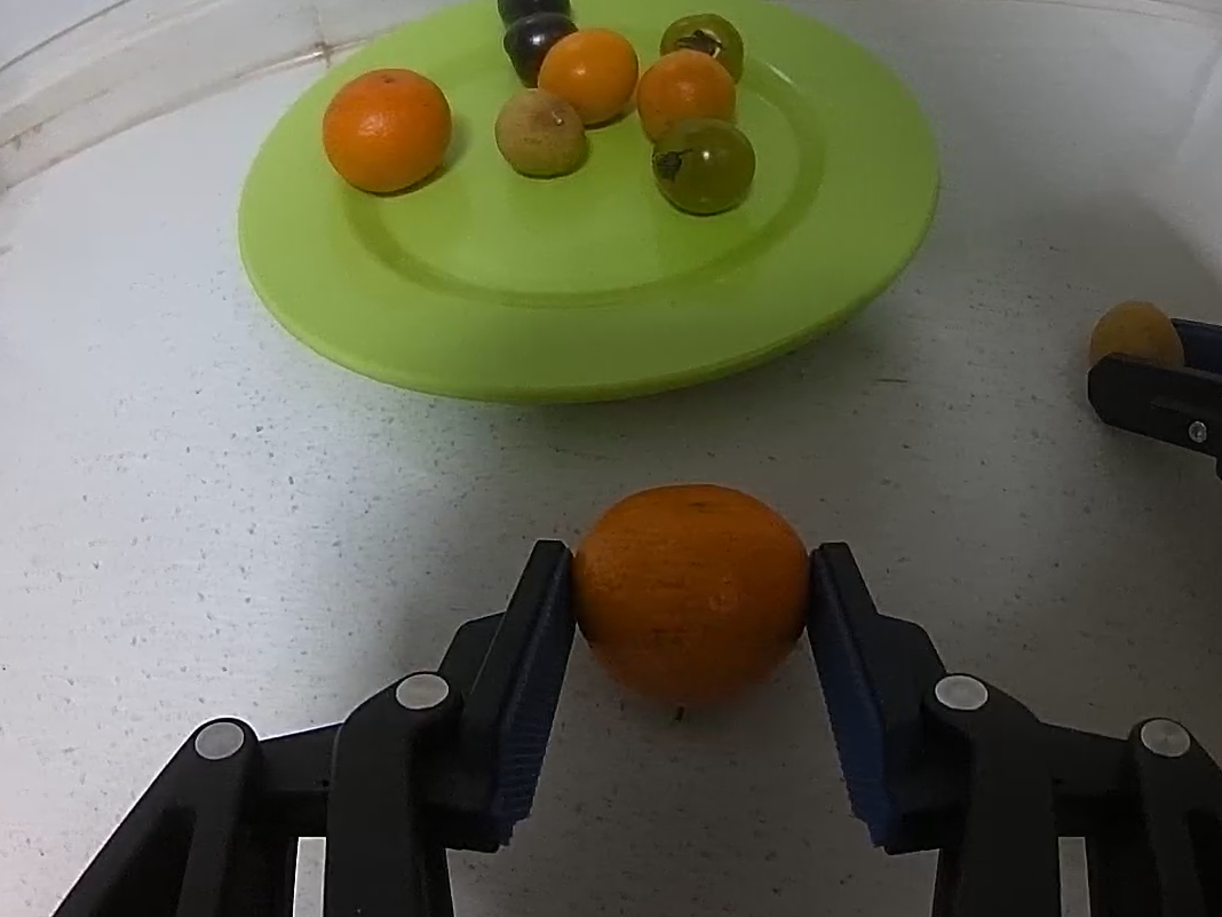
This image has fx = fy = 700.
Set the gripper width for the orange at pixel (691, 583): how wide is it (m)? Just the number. 0.036
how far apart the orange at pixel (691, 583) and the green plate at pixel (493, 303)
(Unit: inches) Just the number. 3.7
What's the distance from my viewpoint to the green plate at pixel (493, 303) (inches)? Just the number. 6.5
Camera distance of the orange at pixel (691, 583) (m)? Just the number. 0.099
